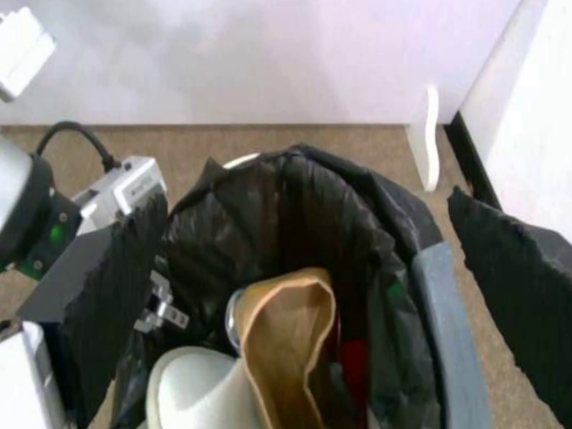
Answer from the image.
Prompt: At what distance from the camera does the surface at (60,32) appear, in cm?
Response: Roughly 53.4cm.

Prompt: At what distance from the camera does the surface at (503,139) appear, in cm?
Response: Roughly 68.8cm.

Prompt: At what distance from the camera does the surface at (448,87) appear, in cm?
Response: Roughly 74.9cm.

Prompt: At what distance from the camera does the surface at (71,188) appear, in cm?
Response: Roughly 63.5cm.

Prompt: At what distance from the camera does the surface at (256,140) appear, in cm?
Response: Roughly 72.2cm.

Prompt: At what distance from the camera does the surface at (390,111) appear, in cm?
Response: Roughly 76.8cm.

